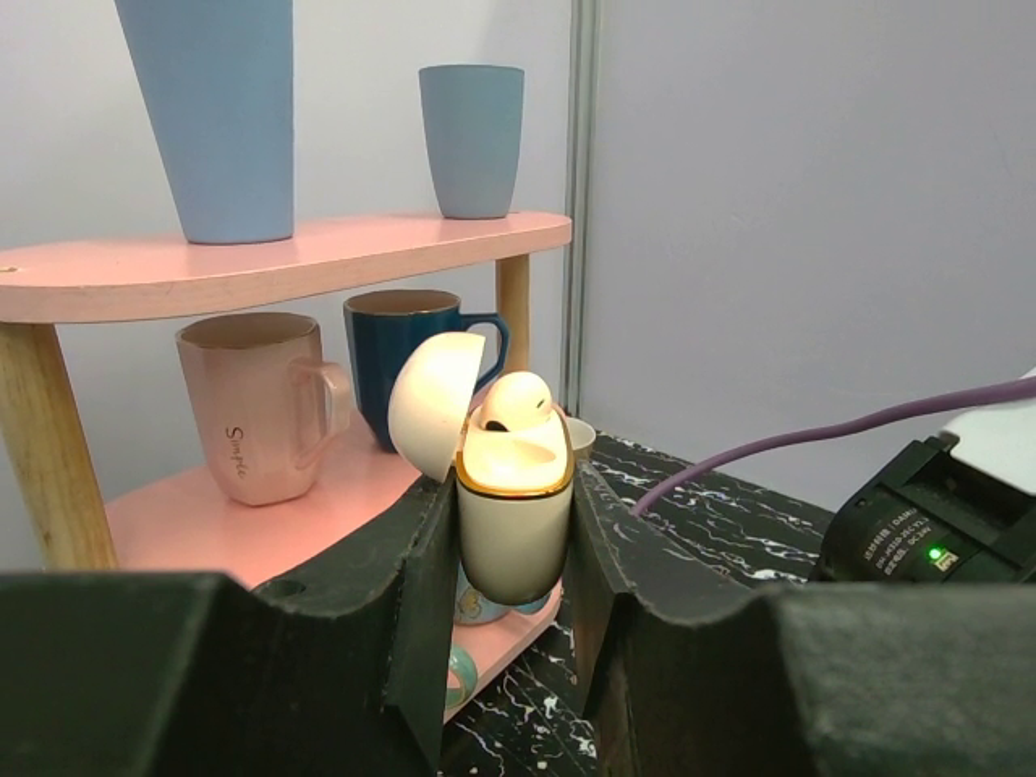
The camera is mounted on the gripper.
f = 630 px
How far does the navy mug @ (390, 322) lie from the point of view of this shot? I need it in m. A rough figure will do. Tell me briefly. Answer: The navy mug @ (390, 322) sits 0.43 metres from the camera.
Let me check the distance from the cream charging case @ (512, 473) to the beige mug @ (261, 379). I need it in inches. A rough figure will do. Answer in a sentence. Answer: Taking depth into account, the cream charging case @ (512, 473) and the beige mug @ (261, 379) are 11 inches apart.
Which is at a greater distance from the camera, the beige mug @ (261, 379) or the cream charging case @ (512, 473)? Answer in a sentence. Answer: Comparing the beige mug @ (261, 379) with the cream charging case @ (512, 473), the object at greater depth is the beige mug.
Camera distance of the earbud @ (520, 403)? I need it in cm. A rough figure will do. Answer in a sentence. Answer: From where the picture was taken, the earbud @ (520, 403) is about 13 centimetres away.
